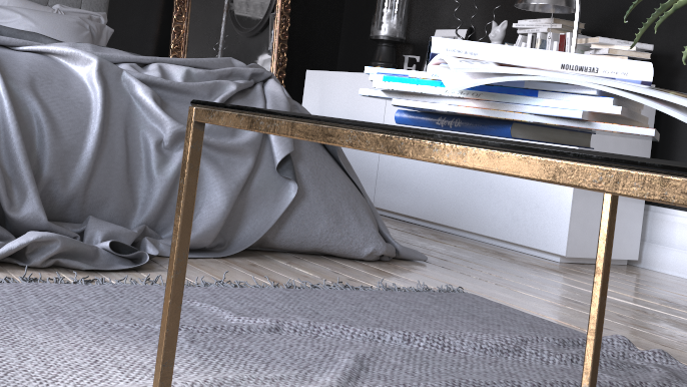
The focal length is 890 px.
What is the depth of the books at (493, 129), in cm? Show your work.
Opposite edges: (394, 115), (590, 139)
Actual size ≈ 28.6 cm
Size in the image = √((590 − 394)² + (139 − 115)²) = 197 px
Depth = focal length × actual size ÷ size in the image = 890 × 28.6 ÷ 197 = 129.2 cm
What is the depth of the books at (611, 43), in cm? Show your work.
Opposite edges: (577, 40), (653, 46)
Actual size ≈ 40.1 cm
Size in the image = √((653 − 577)² + (46 − 40)²) = 76 px
Depth = focal length × actual size ÷ size in the image = 890 × 40.1 ÷ 76 = 469.6 cm
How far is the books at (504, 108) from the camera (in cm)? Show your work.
Opposite edges: (360, 88), (644, 117)
Actual size ≈ 40.7 cm
Size in the image = √((644 − 360)² + (117 − 88)²) = 285 px
Depth = focal length × actual size ÷ size in the image = 890 × 40.7 ÷ 285 = 127.1 cm
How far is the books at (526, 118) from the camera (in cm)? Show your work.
Opposite edges: (394, 100), (659, 135)
Actual size ≈ 37.0 cm
Size in the image = √((659 − 394)² + (135 − 100)²) = 267 px
Depth = focal length × actual size ÷ size in the image = 890 × 37.0 ÷ 267 = 123.3 cm
